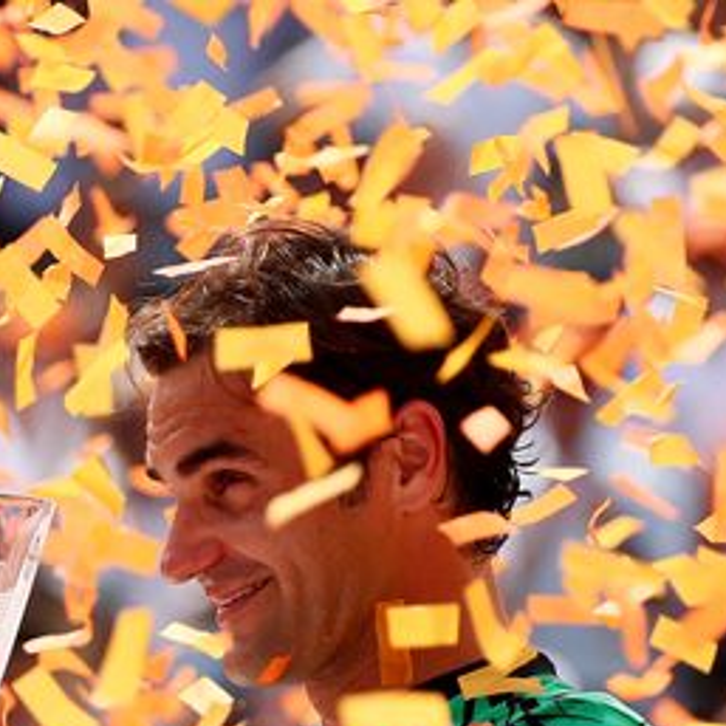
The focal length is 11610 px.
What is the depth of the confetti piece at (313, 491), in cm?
629.8
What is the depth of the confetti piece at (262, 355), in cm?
630.9
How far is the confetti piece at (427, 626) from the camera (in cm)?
628.1
